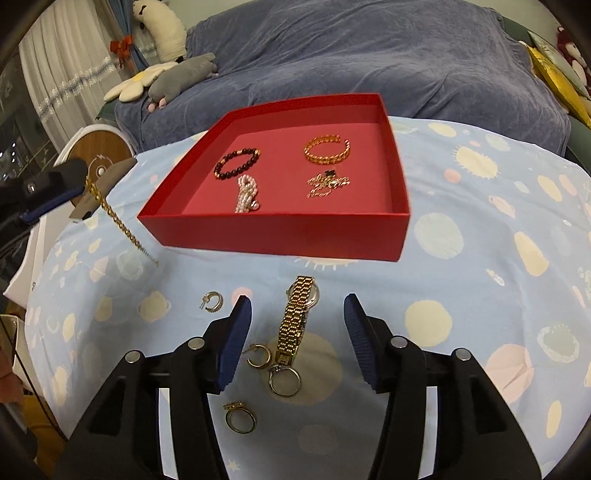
Give the depth of point column 132, row 373 relative to the camera.
A: 8.3 cm
B: 5.2 cm
B
Distance from camera to point column 314, row 222: does it exceed 9 cm?
A: Yes
B: No
A
What depth would a depth sensor at the camera report for point column 269, row 53?
A: 57.9 cm
B: 87.7 cm
B
